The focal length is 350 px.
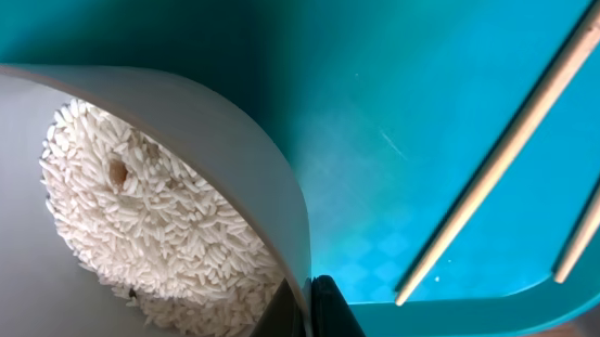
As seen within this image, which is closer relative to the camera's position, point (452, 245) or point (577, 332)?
point (452, 245)

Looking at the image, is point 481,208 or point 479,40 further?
point 481,208

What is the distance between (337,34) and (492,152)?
7.7 cm

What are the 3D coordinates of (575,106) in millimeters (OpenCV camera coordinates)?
(102, -23, 126)

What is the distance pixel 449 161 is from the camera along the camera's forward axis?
5.41 inches

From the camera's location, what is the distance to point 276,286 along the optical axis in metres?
0.127

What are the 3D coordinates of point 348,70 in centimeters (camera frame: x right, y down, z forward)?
(1.6, -3.3, 11.8)

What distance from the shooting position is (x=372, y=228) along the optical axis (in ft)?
0.507

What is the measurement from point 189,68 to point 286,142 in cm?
4.2

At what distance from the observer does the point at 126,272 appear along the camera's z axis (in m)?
0.131

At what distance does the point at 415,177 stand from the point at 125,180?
107mm

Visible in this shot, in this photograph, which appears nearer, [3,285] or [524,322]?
[3,285]

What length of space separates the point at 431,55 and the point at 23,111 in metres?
0.126

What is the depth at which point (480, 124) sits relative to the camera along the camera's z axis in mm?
129

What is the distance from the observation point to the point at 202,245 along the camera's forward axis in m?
0.125

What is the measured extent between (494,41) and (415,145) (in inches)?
1.72

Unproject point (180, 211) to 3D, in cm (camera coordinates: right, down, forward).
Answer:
(-4.1, 1.5, 12.1)

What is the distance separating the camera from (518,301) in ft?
0.587

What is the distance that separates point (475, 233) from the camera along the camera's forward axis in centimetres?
15.8

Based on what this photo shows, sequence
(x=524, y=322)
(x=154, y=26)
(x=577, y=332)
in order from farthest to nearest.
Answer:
(x=577, y=332) → (x=524, y=322) → (x=154, y=26)

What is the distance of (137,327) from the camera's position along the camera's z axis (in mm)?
132

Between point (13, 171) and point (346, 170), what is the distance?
0.364ft

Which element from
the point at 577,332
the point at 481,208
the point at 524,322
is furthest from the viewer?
the point at 577,332
